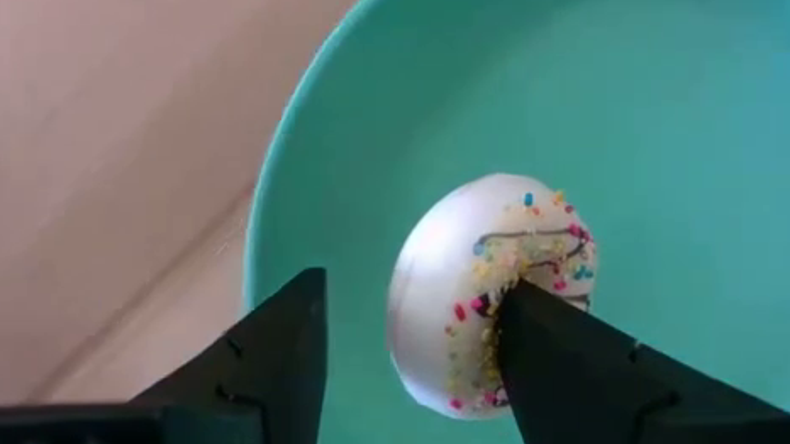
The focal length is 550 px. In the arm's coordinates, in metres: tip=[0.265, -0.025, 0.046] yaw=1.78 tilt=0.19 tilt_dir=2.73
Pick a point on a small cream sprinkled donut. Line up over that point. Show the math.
Small cream sprinkled donut: pixel (504, 234)
Spot straight below the gripper: (418, 294)
Gap right in the picture ≈ 0.013 m
Gap up in the picture ≈ 0.015 m
Picture right, in the arm's axes = (cos(yaw), sin(yaw)) = (cos(1.78), sin(1.78)) = (-0.208, 0.978)
Picture up, in the arm's axes = (-sin(yaw), cos(yaw)) = (-0.978, -0.208)
Move = gap right * picture right + gap up * picture up = 0.013 * (-0.208, 0.978) + 0.015 * (-0.978, -0.208) = (-0.017, 0.010) m
Target = tip + move = (0.265, -0.025) + (-0.017, 0.010) = (0.248, -0.015) m
Length of the move = sqrt((-0.017)^2 + 0.010^2) = 0.01972 m
Already lined up (within 0.02 m)? 0.01972 < 0.02, so yes
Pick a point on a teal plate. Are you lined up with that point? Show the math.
Teal plate: pixel (631, 44)
Spot straight below the gripper: (418, 294)
Gap right in the picture ≈ 0.060 m
Gap up in the picture ≈ 0.051 m
Picture right, in the arm's axes = (cos(yaw), sin(yaw)) = (cos(1.78), sin(1.78)) = (-0.208, 0.978)
Picture up, in the arm's axes = (-sin(yaw), cos(yaw)) = (-0.978, -0.208)
Move = gap right * picture right + gap up * picture up = 0.060 * (-0.208, 0.978) + 0.051 * (-0.978, -0.208) = (-0.062, 0.048) m
Target = tip + move = (0.265, -0.025) + (-0.062, 0.048) = (0.203, 0.023) m
Length of the move = sqrt((-0.062)^2 + 0.048^2) = 0.078 m
Lined up (within 0.02 m)? 0.078 >= 0.02, so no
